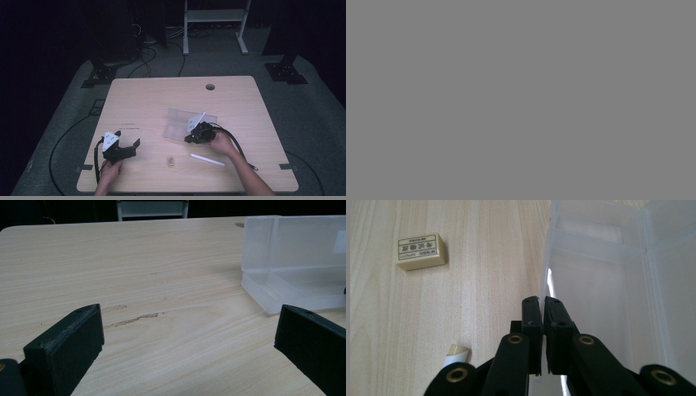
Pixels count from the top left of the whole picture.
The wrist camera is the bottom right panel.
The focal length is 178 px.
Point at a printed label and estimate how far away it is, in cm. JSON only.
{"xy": [421, 251], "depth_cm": 13.1}
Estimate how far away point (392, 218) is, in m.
0.154
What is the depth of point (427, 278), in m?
0.137
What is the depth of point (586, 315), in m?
0.132
